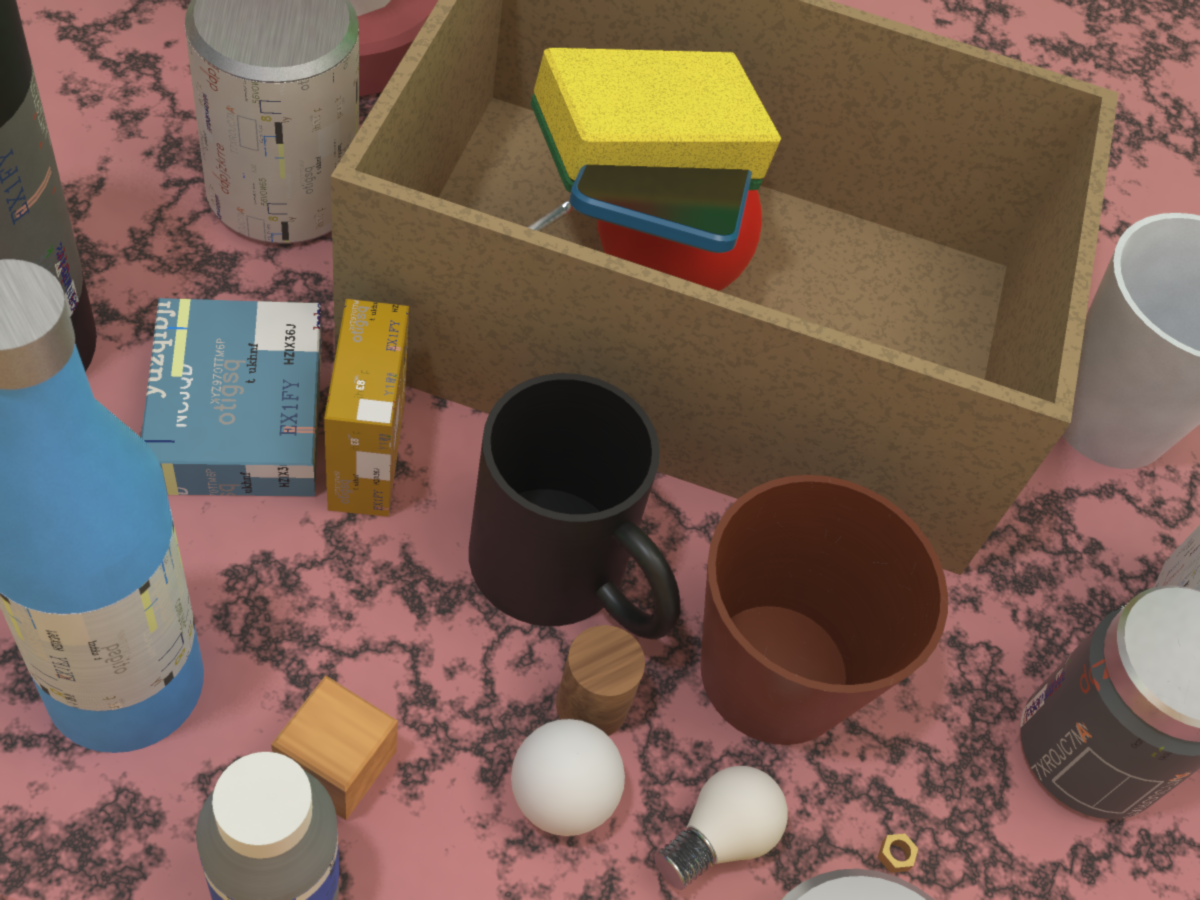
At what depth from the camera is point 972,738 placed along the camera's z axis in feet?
1.948

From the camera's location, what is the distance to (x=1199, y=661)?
51.8 cm

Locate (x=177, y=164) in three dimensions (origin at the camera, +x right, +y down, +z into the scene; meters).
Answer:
(-0.210, -0.142, 0.708)

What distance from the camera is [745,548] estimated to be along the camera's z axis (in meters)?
0.570

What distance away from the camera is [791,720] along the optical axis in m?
0.545

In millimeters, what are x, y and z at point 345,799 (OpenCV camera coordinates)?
(-93, 127, 518)

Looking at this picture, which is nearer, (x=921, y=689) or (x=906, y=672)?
(x=906, y=672)

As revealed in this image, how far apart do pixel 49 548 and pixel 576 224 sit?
36.4cm

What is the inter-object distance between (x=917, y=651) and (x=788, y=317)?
135 millimetres

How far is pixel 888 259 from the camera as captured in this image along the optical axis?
0.736 metres

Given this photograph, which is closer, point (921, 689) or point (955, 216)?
point (921, 689)

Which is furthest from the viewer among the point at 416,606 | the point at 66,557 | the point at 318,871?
the point at 416,606

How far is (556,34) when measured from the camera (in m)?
0.715

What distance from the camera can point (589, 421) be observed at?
0.582m

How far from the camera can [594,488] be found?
0.616 metres

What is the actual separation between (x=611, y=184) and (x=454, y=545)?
16.6 cm

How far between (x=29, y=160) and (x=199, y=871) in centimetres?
26.9
